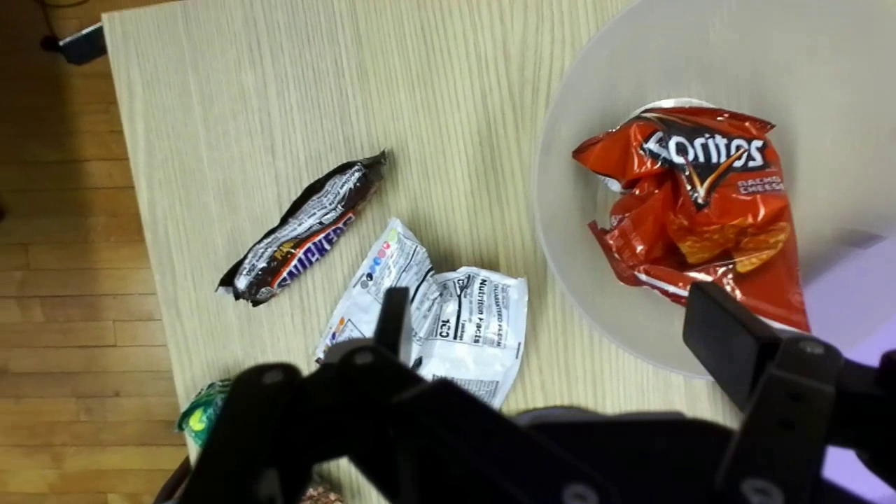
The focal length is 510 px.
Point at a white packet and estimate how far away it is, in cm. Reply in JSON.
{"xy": [467, 302], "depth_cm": 32.1}
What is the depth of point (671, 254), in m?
0.269
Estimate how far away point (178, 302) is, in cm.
36.9
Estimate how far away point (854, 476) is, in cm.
35.1
